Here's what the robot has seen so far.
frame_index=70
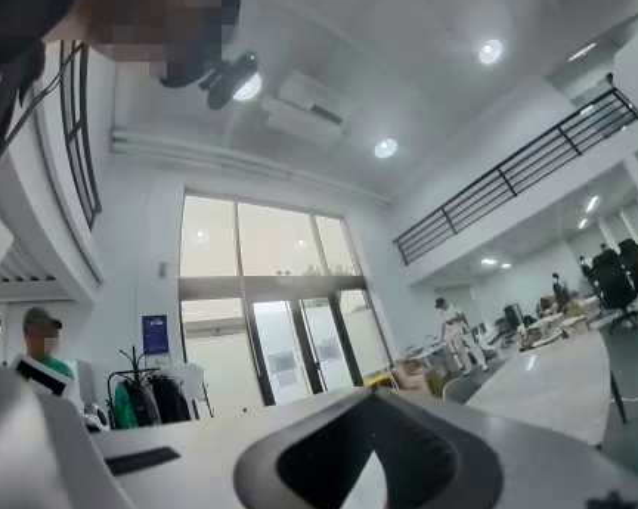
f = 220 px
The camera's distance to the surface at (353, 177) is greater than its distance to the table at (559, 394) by 492 centimetres.
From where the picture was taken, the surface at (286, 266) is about 402 centimetres away.
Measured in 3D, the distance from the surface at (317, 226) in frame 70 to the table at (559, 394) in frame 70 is 473 centimetres.
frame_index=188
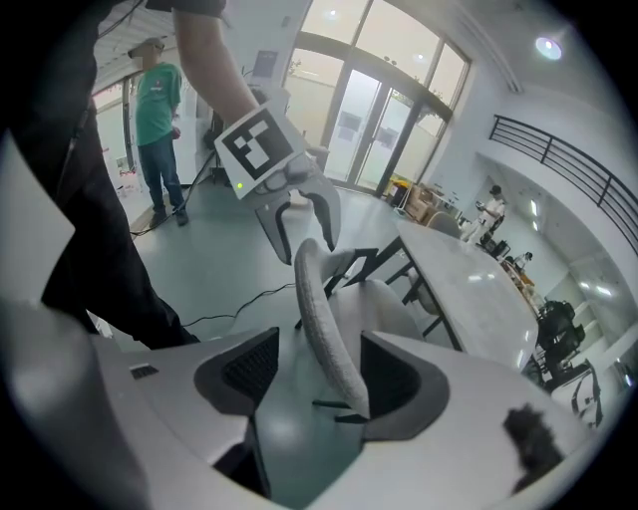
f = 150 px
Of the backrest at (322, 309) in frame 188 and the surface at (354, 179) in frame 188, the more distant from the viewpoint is the surface at (354, 179) in frame 188.
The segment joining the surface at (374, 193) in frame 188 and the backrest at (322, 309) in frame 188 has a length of 381 centimetres.
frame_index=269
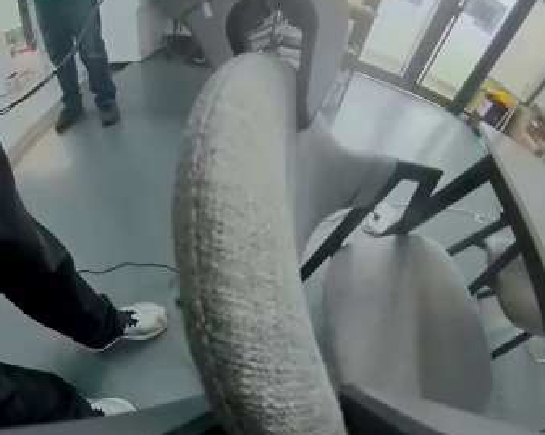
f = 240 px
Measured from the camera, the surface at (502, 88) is 224 centimetres away.
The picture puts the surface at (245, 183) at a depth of 8 centimetres.
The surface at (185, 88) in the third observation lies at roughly 180 centimetres from the camera.
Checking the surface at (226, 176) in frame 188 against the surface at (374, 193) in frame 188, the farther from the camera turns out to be the surface at (374, 193) in frame 188.
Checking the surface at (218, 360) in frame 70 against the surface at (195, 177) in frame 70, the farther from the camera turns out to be the surface at (195, 177) in frame 70.
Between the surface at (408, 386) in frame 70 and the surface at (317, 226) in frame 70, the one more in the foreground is the surface at (408, 386) in frame 70.
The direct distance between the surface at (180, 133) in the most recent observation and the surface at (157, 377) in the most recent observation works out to 127 centimetres.
